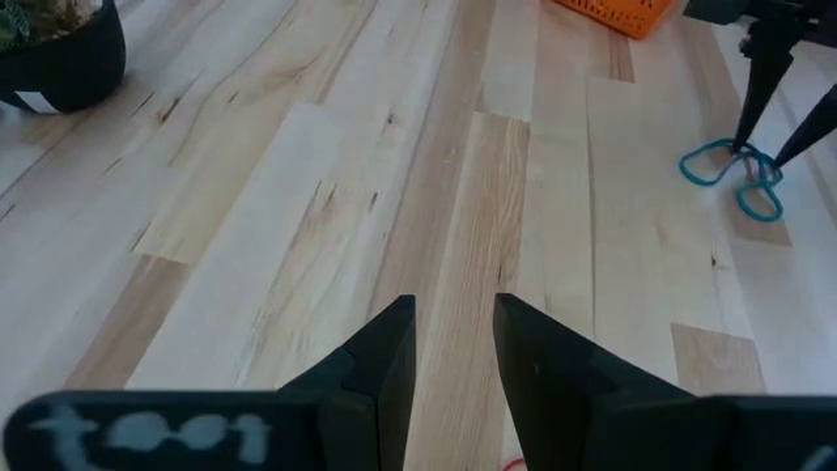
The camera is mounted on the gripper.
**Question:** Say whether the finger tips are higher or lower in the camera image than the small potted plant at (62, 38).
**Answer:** The finger tips are lower in the camera image.

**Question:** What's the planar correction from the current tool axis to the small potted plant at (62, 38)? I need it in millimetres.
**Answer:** Go 222 millimetres to the left and 82 millimetres up.

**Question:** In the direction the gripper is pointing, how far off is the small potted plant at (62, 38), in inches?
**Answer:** 6.9 inches more.

